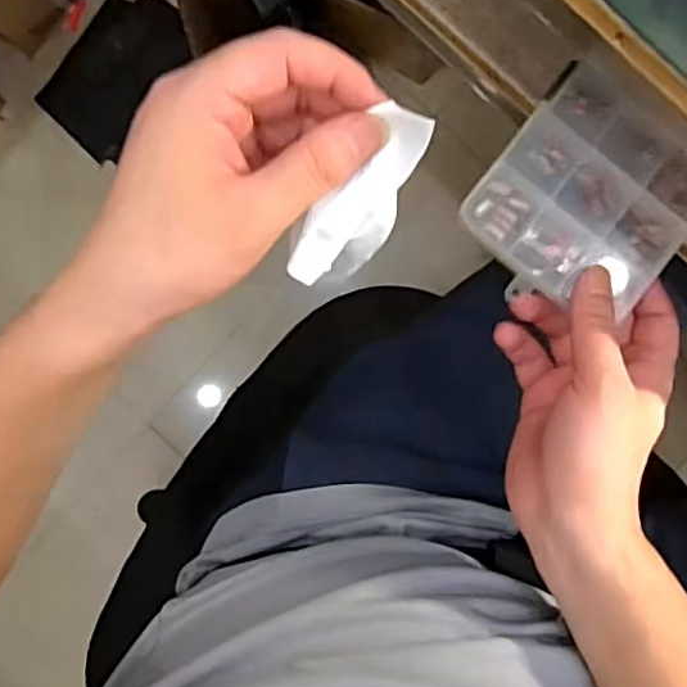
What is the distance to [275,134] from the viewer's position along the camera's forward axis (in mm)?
292

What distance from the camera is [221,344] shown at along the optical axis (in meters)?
1.09

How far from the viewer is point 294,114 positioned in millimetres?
288

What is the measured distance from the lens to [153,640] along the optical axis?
0.40 metres

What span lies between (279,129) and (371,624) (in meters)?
0.23

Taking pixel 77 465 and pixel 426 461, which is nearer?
pixel 426 461

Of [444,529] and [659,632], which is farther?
[444,529]

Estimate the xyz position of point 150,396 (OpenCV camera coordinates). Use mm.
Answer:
(-278, 77, 1080)

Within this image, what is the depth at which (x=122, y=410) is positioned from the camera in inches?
42.16

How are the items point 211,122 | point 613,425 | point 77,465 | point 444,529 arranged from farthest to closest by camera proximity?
1. point 77,465
2. point 444,529
3. point 613,425
4. point 211,122

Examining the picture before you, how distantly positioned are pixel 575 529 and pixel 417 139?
0.18 m

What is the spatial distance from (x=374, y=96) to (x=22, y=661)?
1.01 metres

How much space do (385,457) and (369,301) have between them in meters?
0.18

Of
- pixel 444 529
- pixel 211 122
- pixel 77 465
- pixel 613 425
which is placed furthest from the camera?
pixel 77 465

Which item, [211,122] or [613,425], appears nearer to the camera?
[211,122]

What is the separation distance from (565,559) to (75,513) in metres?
0.90

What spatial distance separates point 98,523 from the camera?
3.527 feet

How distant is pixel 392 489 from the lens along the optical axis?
45.1cm

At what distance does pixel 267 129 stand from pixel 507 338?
154 millimetres

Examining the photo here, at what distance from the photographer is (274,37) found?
0.26m

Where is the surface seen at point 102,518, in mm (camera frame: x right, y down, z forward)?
(-347, 253, 1078)

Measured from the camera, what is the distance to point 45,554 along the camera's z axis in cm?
104.1

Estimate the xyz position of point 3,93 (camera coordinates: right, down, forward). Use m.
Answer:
(-0.456, -0.338, 1.025)
